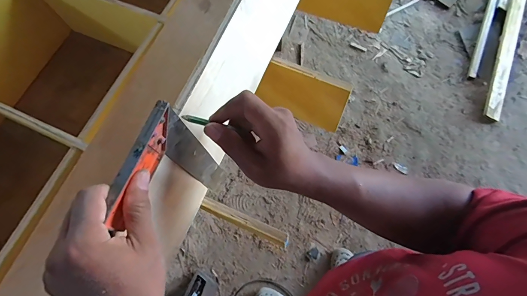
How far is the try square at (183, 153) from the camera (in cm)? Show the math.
Endpoints: (104, 223), (202, 144)
Actual size ≈ 16.4 cm
Apparent size = √((202 - 104)² + (223 - 144)²) = 126 px
Focal length ≈ 310 px
Distance from the camera = focal length × actual size / apparent size = 310 × 16.4 / 126 = 40.3 cm
